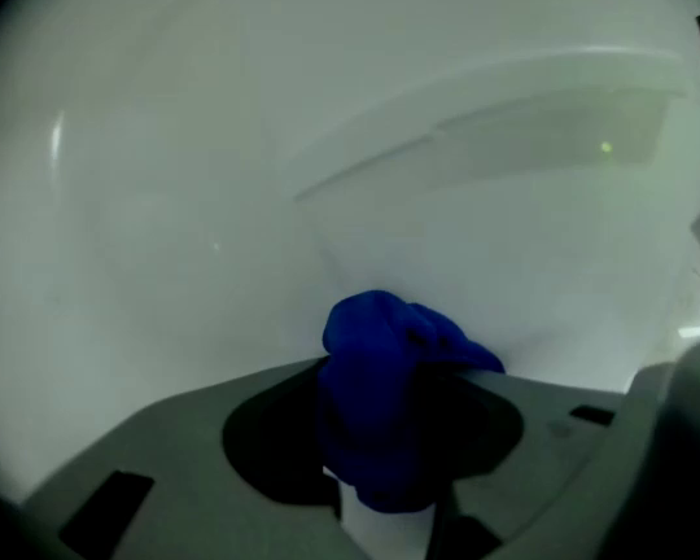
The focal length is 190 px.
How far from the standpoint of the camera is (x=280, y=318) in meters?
0.115

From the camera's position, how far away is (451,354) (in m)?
0.087

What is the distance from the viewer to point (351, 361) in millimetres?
84

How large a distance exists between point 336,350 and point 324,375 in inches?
0.48

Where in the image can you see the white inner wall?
[208,165]

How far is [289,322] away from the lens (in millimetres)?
115

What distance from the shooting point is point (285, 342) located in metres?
0.117

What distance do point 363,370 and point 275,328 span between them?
63mm

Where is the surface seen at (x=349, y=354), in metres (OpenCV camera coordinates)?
(-0.001, 0.033, 0.085)

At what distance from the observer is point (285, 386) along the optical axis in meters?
0.065

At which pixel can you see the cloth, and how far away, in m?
(384, 372), 0.079 m

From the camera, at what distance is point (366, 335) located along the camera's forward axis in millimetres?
86

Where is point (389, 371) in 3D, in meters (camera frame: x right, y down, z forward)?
(0.016, 0.040, 0.080)

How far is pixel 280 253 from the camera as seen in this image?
0.351ft
